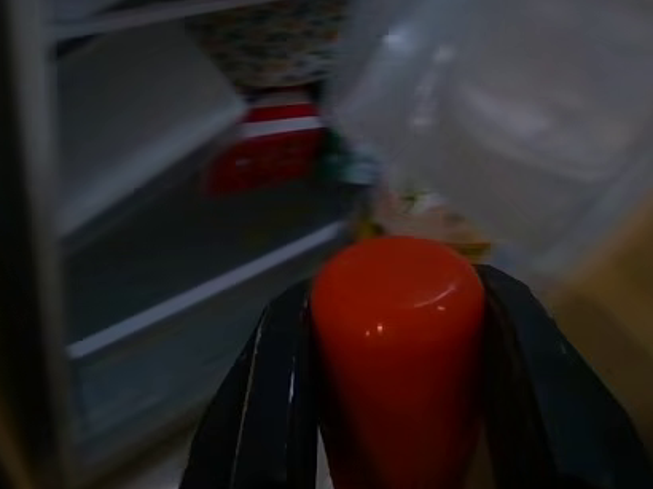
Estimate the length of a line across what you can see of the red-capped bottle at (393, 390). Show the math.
Actual size ≈ 2.1 cm
Endpoints: (325, 390), (478, 390)
Size in the image = 478 - 325 = 153 px
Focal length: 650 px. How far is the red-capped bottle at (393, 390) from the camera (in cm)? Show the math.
Depth = focal length × actual size / size in the image = 650 × 2.1 / 153 = 8.9 cm
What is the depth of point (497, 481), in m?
0.08
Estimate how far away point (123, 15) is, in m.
0.43
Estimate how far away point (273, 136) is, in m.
0.61
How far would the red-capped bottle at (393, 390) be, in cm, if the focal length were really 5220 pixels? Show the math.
Depth = focal length × actual size / size in the image = 5220 × 2.1 / 153 = 71.6 cm
